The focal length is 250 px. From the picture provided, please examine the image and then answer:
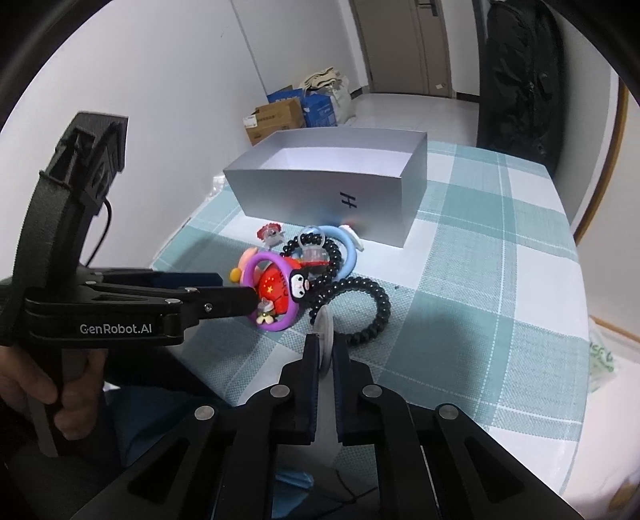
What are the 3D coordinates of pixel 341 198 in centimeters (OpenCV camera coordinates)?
(1.1, -5.9, 17.7)

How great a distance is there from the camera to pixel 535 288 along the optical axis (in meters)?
0.134

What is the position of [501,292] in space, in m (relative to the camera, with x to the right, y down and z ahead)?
(0.124, 0.010, 0.142)

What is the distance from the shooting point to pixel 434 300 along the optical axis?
154 millimetres

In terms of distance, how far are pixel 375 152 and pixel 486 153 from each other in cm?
17.6

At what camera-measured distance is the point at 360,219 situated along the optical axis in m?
0.186

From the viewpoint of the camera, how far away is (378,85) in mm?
1897

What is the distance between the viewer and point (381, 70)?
1736mm

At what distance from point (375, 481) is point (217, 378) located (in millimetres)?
122

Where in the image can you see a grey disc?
[325, 326]

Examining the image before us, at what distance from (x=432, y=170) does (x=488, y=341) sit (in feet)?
0.678

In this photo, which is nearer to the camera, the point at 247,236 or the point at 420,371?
the point at 420,371

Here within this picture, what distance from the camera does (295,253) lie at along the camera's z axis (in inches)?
7.57

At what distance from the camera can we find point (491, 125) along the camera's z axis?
1.124 feet

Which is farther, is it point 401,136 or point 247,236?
point 247,236

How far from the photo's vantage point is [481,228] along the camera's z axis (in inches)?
7.11

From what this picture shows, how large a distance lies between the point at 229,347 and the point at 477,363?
0.167m
